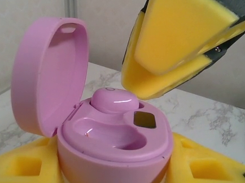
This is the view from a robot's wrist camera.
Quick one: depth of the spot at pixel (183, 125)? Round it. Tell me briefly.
About 58cm from the camera.
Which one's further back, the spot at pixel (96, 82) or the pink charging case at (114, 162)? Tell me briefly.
The spot at pixel (96, 82) is the farther one.
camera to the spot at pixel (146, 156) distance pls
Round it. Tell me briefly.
Estimated at 6cm.
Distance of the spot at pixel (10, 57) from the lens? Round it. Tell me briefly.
About 66cm.
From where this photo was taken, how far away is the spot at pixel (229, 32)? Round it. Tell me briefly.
10cm, roughly.
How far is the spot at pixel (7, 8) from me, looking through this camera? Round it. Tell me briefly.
59cm, roughly.
